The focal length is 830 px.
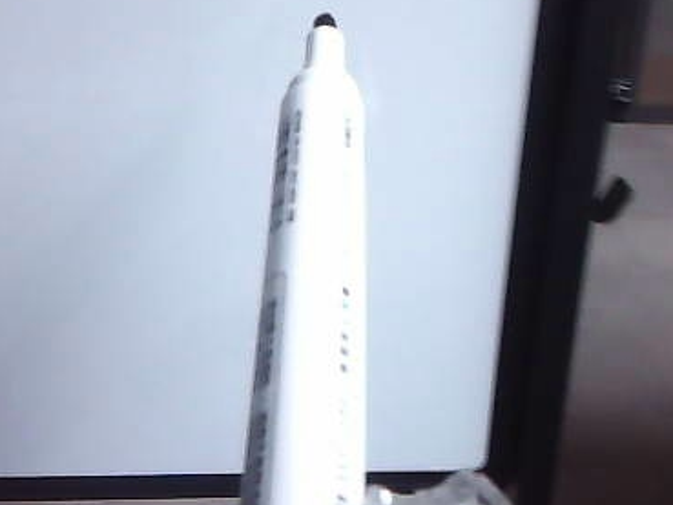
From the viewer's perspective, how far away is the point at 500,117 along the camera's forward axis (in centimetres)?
38.5

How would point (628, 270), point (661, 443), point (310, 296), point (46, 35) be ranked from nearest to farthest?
point (310, 296), point (46, 35), point (661, 443), point (628, 270)

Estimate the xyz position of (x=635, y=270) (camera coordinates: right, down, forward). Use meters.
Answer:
(0.785, 0.048, 2.147)

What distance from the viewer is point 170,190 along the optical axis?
0.402 meters

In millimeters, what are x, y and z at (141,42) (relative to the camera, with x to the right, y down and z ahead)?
(-87, -94, 371)

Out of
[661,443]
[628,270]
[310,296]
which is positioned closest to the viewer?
[310,296]

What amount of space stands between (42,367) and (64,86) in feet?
0.504

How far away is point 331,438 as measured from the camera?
10.0 cm

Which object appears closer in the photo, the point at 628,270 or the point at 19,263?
the point at 19,263

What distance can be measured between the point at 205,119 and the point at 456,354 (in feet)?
0.594

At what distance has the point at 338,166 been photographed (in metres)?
0.127

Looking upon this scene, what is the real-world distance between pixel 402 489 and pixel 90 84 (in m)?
0.278

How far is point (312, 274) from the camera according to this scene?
113 mm

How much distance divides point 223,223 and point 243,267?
1.02 inches

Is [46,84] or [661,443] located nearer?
[46,84]

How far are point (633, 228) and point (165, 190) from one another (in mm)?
2192

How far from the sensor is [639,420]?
1.600 metres

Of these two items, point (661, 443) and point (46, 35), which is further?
point (661, 443)

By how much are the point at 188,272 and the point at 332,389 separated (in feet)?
1.072

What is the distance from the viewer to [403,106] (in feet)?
1.257

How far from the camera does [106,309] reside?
432 mm

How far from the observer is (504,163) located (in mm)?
396

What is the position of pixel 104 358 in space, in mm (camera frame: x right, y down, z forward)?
(-120, 55, 445)
